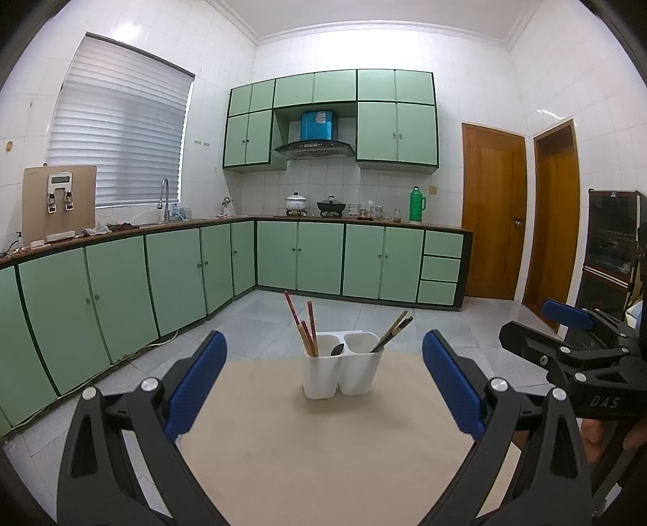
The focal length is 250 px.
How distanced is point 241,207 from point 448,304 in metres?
2.729

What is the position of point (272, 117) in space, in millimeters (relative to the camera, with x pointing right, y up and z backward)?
(-582, 1627, -2349)

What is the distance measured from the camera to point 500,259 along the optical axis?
8.025ft

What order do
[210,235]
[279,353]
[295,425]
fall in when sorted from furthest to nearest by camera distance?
[210,235] > [279,353] > [295,425]

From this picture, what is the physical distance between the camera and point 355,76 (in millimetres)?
2006

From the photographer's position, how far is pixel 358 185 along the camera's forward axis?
2.706 m

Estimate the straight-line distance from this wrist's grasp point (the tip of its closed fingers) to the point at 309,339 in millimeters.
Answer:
260

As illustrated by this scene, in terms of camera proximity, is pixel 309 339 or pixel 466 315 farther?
pixel 466 315

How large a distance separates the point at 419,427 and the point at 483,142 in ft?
9.963

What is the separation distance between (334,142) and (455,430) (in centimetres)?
240.0

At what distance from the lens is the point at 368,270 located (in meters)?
2.320

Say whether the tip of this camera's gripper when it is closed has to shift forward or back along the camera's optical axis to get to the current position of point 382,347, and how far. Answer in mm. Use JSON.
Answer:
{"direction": "forward", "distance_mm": 310}

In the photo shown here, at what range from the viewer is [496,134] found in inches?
84.21

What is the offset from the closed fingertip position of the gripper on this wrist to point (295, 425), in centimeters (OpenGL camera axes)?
(-5.4, -25.2, -25.2)

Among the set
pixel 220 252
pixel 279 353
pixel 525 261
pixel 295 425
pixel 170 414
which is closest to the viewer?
pixel 170 414

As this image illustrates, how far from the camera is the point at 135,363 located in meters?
1.107

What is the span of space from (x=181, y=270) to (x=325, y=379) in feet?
4.925

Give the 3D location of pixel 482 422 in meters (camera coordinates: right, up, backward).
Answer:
(0.055, -0.054, -0.061)

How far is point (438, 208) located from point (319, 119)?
64.21 inches

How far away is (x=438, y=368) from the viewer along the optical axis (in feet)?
0.328

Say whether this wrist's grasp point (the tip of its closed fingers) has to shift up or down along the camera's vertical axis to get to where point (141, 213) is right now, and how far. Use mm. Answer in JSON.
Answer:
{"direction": "up", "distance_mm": 462}

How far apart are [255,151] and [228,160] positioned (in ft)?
1.253

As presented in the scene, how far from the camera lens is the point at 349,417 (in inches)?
16.01

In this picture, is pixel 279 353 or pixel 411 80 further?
pixel 411 80

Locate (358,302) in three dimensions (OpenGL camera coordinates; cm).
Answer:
(32.1, -35.0, -242.4)

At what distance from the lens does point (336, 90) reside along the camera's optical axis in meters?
2.094

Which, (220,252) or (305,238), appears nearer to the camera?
(220,252)
